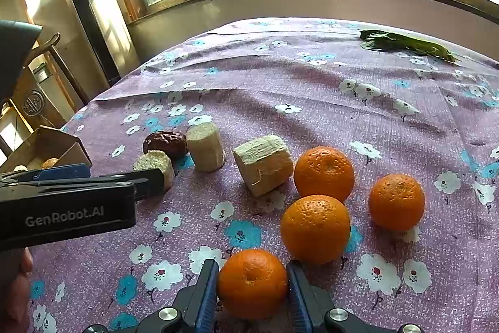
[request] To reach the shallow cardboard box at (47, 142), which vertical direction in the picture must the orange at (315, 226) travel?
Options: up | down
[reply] up
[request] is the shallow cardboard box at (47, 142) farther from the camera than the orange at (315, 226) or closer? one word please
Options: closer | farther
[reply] farther
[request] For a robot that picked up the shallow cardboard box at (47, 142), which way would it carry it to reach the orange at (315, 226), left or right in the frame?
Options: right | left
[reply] right
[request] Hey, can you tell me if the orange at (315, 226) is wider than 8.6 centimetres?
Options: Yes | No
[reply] No
